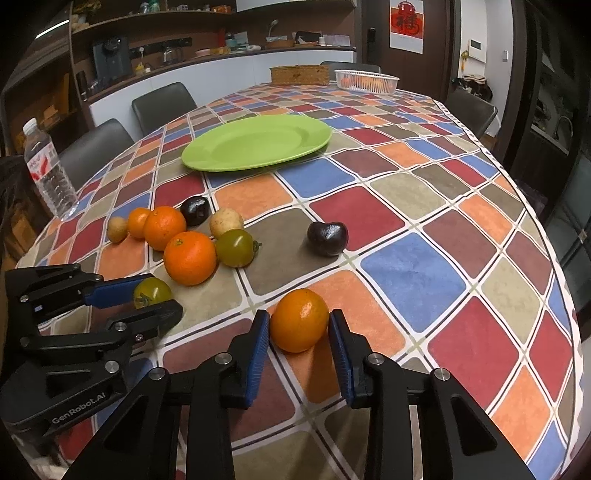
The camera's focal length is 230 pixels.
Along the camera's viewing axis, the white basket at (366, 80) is 602 millimeters out.
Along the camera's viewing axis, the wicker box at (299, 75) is 756 millimeters out.
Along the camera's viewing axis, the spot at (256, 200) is 214 millimeters out.
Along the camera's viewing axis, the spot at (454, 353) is 110 millimeters out.
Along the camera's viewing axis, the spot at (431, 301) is 135 millimeters out.
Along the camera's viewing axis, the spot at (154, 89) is 789 millimeters out.
